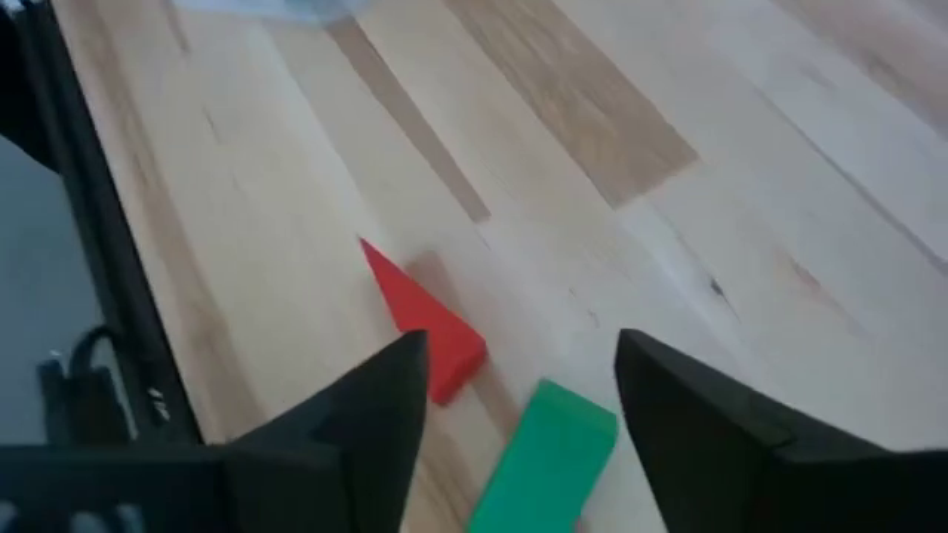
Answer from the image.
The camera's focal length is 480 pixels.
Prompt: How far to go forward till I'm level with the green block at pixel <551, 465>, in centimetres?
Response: 2.2 cm.

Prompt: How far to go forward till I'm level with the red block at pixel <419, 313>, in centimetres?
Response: 4.3 cm.

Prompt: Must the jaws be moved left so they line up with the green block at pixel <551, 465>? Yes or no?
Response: No.

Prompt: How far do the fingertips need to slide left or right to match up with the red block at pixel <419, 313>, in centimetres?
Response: Left 3.0 cm.

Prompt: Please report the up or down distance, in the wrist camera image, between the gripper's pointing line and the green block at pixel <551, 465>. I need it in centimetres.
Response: Down 5.4 cm.

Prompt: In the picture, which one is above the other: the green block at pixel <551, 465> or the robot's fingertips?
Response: The robot's fingertips.

